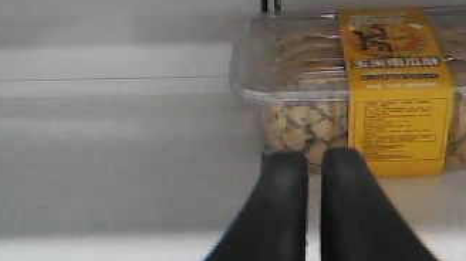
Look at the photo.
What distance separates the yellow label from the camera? 503 mm
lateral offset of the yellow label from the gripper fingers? 68 mm right
